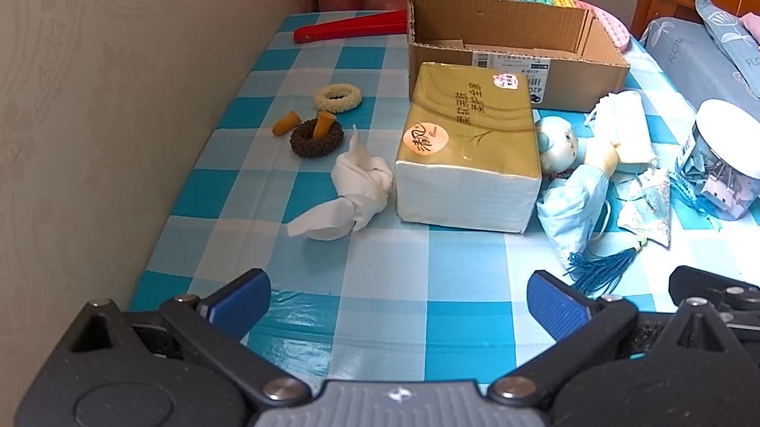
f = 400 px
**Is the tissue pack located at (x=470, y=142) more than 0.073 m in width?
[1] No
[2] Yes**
2

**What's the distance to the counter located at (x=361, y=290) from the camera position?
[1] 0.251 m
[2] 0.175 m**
1

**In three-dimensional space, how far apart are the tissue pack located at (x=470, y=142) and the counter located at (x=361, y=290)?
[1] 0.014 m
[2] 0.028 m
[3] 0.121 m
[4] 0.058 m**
3

